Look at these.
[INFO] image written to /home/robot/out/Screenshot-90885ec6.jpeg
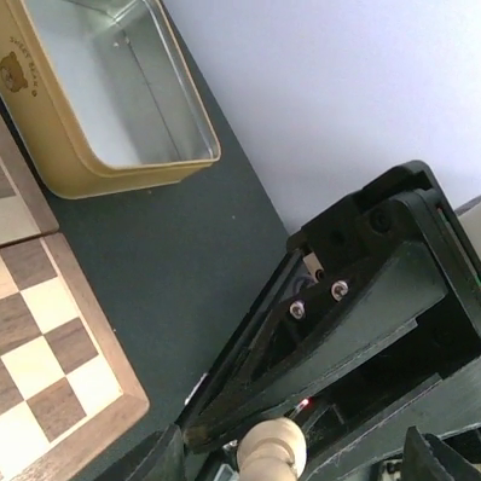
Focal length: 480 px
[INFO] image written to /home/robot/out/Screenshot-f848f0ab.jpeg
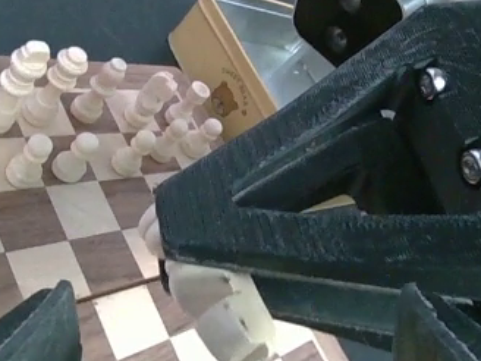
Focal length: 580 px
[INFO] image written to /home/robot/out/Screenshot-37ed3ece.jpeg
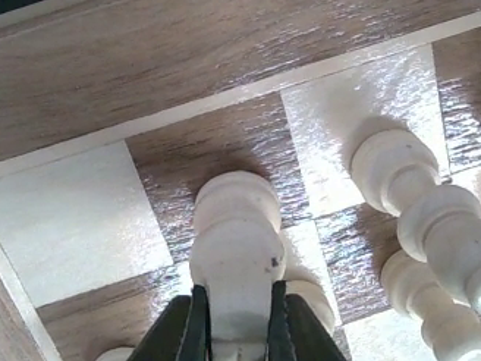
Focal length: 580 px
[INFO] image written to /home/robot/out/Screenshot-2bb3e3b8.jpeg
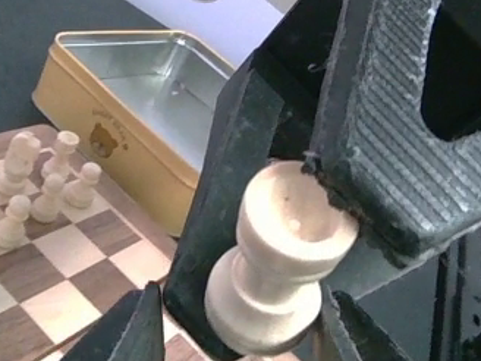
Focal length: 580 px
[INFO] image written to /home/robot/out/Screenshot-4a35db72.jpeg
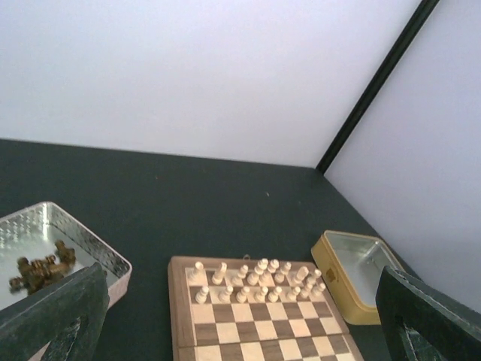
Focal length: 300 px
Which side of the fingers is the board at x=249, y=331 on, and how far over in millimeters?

right by 7 mm

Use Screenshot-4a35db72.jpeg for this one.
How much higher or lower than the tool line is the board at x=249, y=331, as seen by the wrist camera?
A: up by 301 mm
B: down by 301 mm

B

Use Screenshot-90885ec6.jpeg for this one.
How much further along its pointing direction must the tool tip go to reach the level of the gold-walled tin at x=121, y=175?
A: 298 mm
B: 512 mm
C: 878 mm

A

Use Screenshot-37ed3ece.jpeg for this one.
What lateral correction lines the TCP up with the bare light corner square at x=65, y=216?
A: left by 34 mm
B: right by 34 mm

A

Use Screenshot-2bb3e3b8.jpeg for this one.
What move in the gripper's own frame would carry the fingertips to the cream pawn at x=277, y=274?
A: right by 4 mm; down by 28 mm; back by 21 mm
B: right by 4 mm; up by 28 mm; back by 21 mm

B

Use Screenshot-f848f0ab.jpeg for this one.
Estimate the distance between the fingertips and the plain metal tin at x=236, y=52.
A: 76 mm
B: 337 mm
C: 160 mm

B

